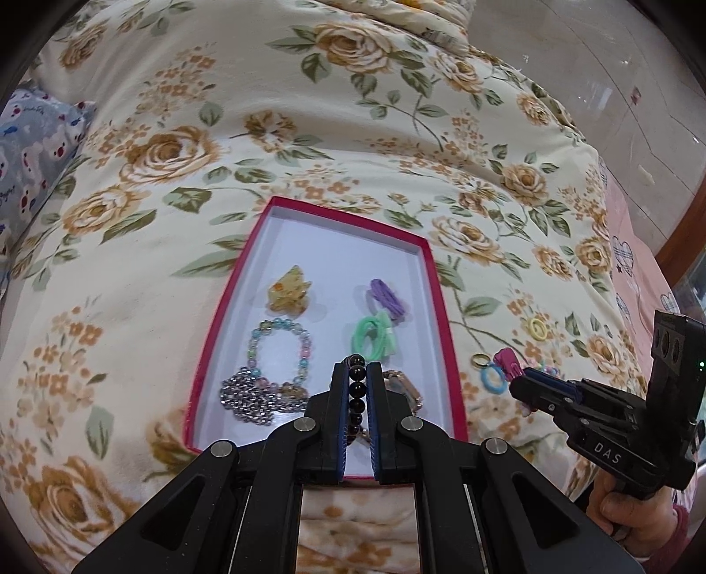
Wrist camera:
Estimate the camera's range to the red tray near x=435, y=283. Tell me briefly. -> The depth is 308 millimeters.
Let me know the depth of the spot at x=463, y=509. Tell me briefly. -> Around 46 millimeters.
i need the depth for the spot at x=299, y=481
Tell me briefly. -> It's 63 millimeters away.
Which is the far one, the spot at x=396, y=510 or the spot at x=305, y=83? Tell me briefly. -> Probably the spot at x=305, y=83.
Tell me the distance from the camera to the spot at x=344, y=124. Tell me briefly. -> 447 millimeters.
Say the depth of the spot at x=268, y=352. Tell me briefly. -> It's about 217 millimeters away.
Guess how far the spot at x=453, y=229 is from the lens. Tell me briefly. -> 437 millimeters, roughly.
